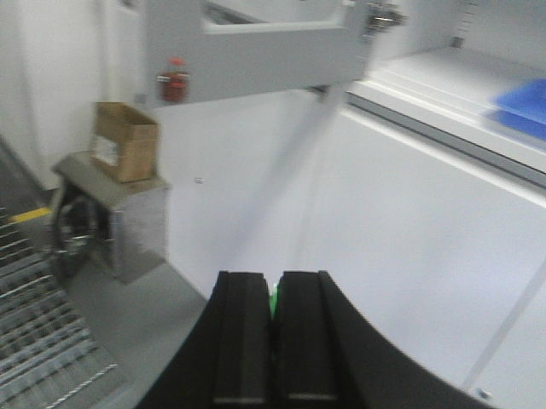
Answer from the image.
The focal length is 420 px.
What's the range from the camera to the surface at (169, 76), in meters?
0.55 meters
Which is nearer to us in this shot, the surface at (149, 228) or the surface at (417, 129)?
the surface at (417, 129)
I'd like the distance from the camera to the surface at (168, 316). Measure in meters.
1.42 meters
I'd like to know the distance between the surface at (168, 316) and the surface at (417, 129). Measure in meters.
1.06 meters
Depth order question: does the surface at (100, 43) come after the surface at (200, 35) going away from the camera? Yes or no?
yes
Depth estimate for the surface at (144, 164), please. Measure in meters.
1.39 meters
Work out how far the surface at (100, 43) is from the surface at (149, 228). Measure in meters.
0.72 meters
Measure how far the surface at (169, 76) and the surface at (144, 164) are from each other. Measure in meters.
0.89 meters
